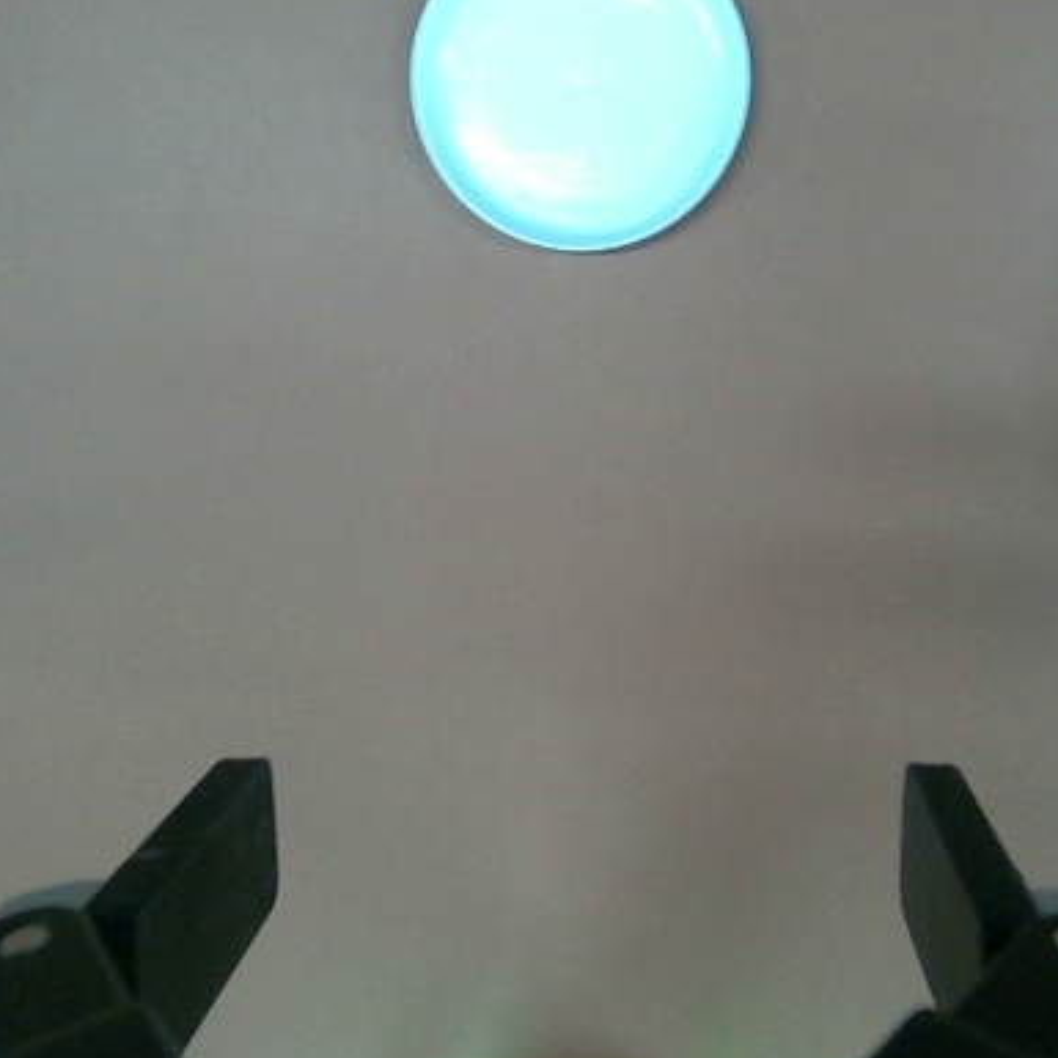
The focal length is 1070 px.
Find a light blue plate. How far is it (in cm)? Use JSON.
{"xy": [581, 45], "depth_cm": 59.0}
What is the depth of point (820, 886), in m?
0.665
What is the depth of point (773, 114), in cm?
60.0
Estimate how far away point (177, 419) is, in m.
0.635
